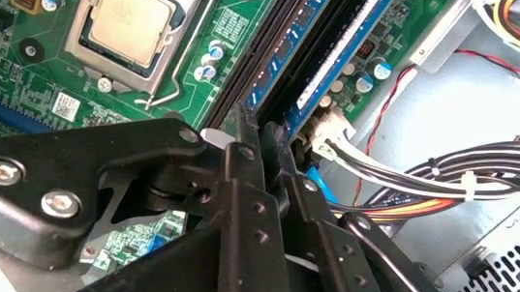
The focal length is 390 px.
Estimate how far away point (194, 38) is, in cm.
17.3
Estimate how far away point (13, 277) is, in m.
0.067
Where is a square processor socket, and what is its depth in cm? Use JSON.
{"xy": [130, 16], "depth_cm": 16.7}
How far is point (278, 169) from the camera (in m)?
0.132
